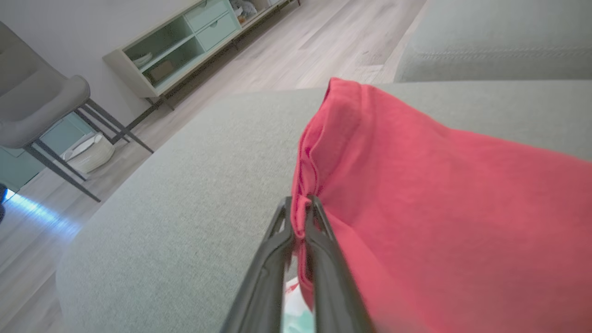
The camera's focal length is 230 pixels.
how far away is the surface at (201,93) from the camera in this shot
About 1.74 m from the camera.
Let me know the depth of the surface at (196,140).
It's roughly 0.40 m from the lens.
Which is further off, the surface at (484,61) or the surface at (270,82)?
Probably the surface at (270,82).
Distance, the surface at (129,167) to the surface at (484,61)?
approx 1.75 m
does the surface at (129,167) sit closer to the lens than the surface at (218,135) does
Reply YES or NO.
NO.
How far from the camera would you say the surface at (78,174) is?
1.59 m.
